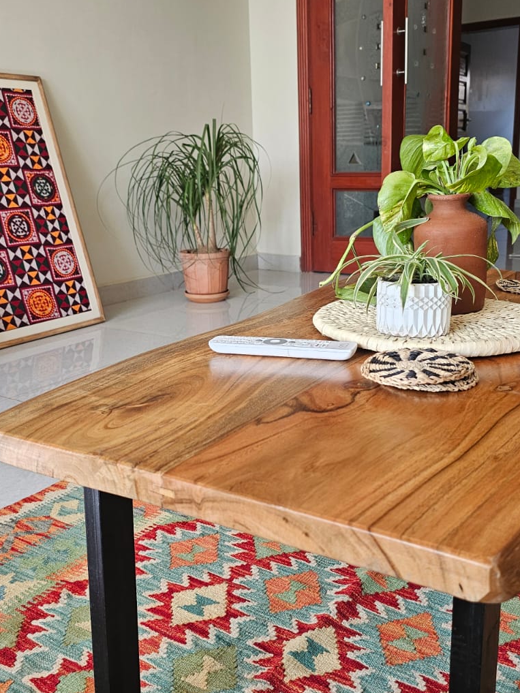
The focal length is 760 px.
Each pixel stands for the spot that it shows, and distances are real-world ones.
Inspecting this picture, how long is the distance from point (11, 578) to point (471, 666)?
3.05ft

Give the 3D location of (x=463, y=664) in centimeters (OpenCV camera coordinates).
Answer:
(16, 25, 61)

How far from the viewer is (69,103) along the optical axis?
337cm

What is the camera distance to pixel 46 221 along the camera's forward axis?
124 inches

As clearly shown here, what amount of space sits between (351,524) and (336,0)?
160 inches

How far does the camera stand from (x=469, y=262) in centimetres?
111

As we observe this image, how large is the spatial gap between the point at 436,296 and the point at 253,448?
0.40 m

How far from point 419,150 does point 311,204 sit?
3.33 m

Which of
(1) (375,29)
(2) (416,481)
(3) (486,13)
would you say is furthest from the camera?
(3) (486,13)

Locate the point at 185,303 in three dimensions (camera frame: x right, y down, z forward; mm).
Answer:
(-366, -210, 3688)

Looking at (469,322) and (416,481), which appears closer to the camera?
(416,481)

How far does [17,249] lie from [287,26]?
2.20 m

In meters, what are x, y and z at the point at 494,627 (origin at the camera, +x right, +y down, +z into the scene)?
(0.19, 0.23, 0.62)

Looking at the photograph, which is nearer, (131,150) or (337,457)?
(337,457)

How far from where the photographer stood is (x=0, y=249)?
2930mm

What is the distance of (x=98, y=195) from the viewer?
3574 millimetres

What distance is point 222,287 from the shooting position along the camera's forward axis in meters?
3.71

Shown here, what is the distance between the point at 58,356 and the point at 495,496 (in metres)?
2.38

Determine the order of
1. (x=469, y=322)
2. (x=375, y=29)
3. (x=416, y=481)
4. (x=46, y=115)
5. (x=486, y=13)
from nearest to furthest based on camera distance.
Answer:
(x=416, y=481) → (x=469, y=322) → (x=46, y=115) → (x=375, y=29) → (x=486, y=13)

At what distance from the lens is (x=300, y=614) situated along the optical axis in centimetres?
120

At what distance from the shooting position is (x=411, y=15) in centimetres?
333

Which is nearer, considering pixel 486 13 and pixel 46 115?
pixel 46 115

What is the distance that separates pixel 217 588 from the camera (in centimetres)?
127
